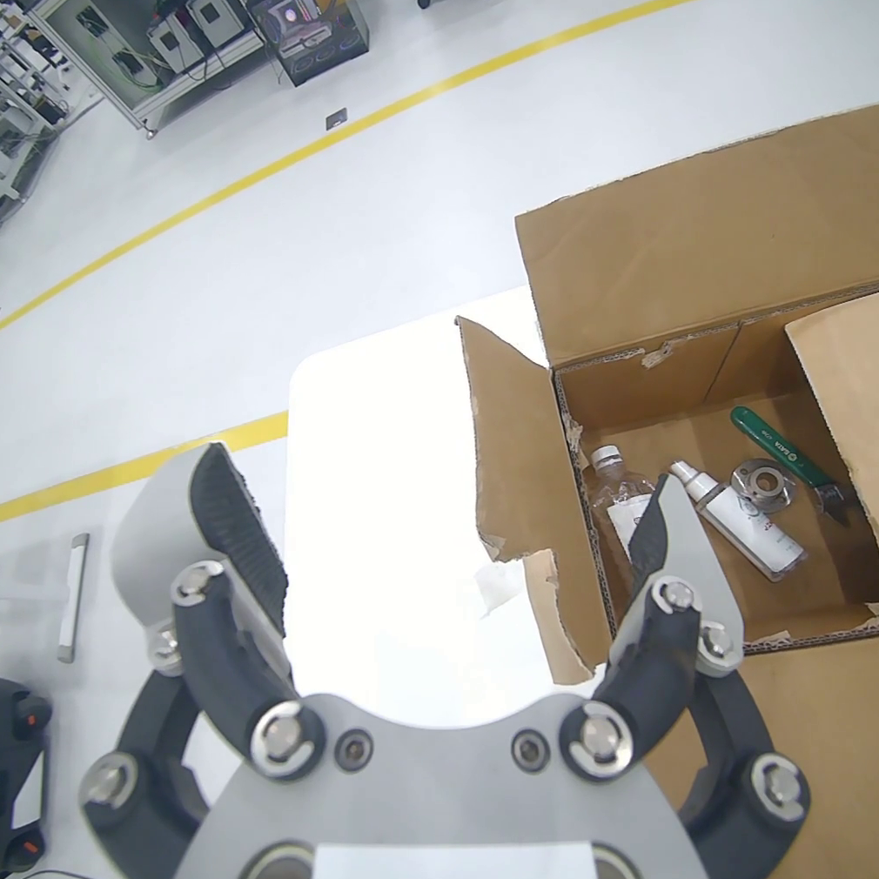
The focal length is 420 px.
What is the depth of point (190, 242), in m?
2.032
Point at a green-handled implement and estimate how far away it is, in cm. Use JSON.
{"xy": [835, 499], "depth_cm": 38.3}
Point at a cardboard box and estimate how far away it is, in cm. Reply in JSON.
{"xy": [774, 272], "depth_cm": 30.0}
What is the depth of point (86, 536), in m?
1.602
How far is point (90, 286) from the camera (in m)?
2.242
